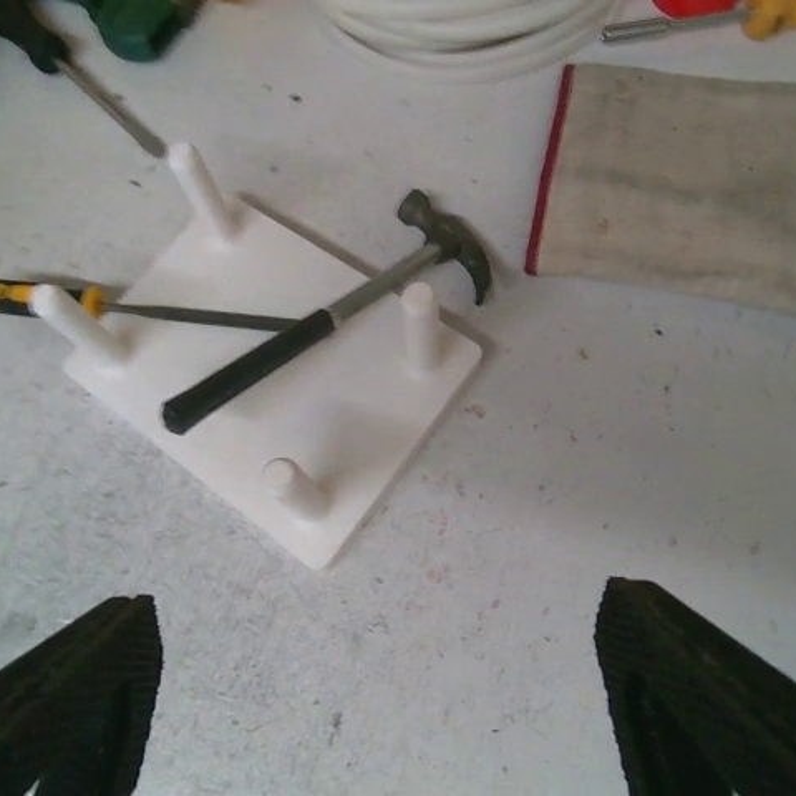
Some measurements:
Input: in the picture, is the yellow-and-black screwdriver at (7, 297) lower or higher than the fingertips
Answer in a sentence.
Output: The yellow-and-black screwdriver at (7, 297) is higher in the picture.
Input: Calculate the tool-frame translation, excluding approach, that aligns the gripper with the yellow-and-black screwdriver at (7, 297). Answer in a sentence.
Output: Move the gripper 0.175 metres to the left and 0.024 metres down.
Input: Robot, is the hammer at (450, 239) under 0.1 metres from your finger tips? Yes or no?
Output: no
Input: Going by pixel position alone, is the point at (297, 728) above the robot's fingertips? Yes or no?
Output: No.
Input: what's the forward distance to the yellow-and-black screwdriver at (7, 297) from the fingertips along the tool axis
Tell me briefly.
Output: About 0.221 metres along the axis.
